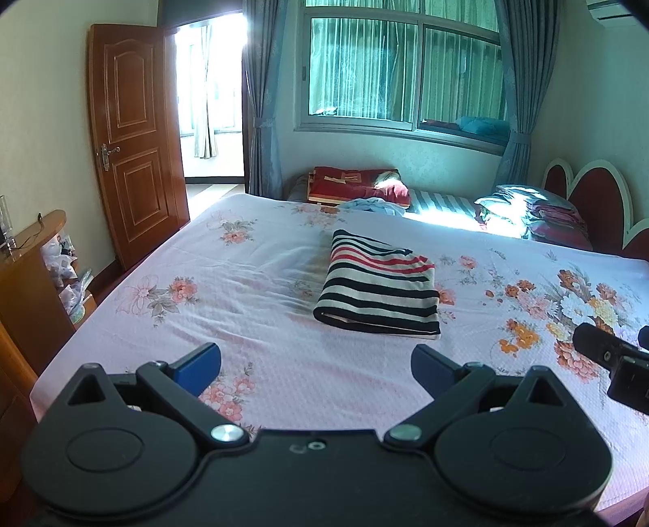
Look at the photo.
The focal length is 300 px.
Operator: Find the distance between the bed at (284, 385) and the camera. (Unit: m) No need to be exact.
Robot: approximately 0.41 metres
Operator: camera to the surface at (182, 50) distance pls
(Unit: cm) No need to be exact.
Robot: approximately 307 centimetres
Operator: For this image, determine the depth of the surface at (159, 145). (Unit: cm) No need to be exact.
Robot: approximately 216 centimetres
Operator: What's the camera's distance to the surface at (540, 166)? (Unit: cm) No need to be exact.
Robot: approximately 178 centimetres
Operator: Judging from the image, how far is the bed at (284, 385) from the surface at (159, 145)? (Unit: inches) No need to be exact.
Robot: approximately 100 inches
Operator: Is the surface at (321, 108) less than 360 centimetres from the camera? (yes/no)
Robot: yes
